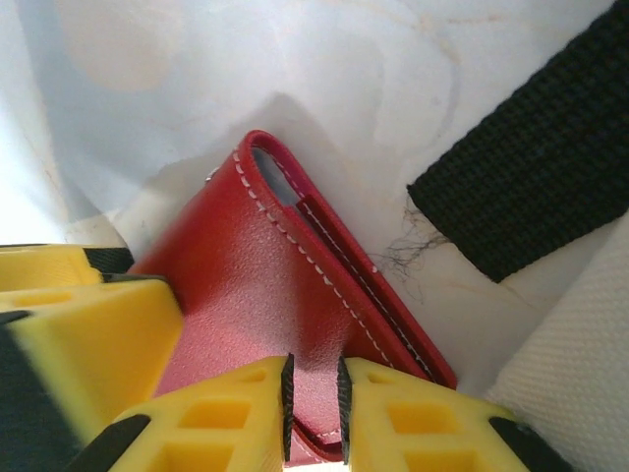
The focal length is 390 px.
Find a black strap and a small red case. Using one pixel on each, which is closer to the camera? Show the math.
Black strap: at (536, 177), depth ≈ 6.4 cm
Small red case: at (262, 265), depth ≈ 9.1 cm
Depths: 6.4 < 9.1
Answer: black strap
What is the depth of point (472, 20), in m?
0.06
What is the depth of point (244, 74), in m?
0.09
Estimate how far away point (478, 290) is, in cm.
7.7
